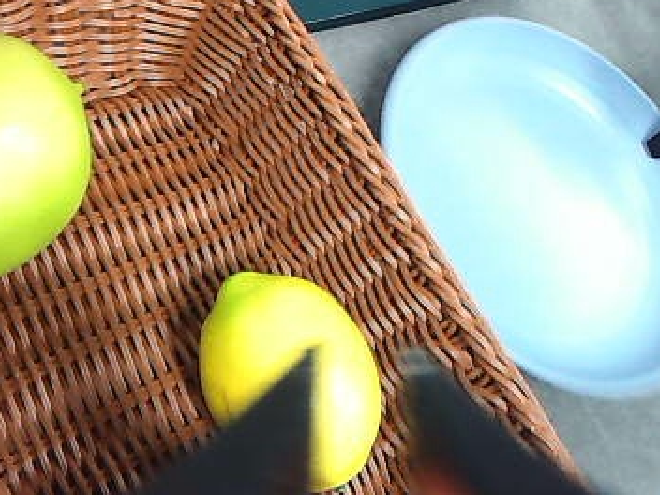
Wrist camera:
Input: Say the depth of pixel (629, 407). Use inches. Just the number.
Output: 16.2
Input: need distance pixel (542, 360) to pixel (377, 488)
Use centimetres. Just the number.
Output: 11.2
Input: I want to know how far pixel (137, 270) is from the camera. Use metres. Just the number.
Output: 0.324
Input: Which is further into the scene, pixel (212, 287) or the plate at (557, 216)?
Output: plate at (557, 216)
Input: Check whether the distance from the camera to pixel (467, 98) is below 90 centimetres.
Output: yes
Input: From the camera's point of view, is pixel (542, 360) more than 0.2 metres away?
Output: yes
